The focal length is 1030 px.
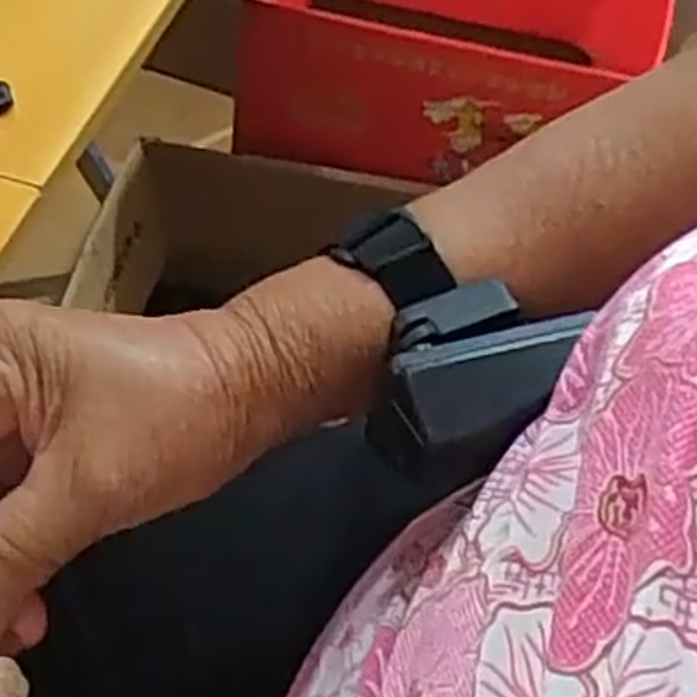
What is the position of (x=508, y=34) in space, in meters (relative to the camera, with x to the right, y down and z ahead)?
(0.181, -0.362, 1.258)

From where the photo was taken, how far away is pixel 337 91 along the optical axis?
93.1cm

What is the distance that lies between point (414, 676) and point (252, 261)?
83.1cm

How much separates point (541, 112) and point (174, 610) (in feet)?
2.041

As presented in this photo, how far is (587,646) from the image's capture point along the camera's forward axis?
0.646 feet

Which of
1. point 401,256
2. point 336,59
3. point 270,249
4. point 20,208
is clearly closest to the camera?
point 401,256

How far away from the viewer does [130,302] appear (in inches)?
42.17

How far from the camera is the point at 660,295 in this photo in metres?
0.236

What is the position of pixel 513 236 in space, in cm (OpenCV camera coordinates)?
(4.8, -3.2, 31.4)

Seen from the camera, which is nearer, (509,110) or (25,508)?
(25,508)

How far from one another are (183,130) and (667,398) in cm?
116.2

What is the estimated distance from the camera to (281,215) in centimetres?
101.1

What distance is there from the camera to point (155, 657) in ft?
1.484

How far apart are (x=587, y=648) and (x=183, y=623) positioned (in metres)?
0.298

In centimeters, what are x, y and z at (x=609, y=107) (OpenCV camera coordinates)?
(7.9, -7.3, 33.6)

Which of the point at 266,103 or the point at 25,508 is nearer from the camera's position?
the point at 25,508

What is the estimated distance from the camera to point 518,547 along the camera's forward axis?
234 mm

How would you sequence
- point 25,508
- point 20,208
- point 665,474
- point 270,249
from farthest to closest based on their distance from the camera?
point 270,249, point 20,208, point 25,508, point 665,474

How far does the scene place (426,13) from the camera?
1233 millimetres

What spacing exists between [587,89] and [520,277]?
653mm

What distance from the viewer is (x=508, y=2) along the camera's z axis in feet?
4.019

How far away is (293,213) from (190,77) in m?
0.410

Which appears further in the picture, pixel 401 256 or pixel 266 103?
pixel 266 103
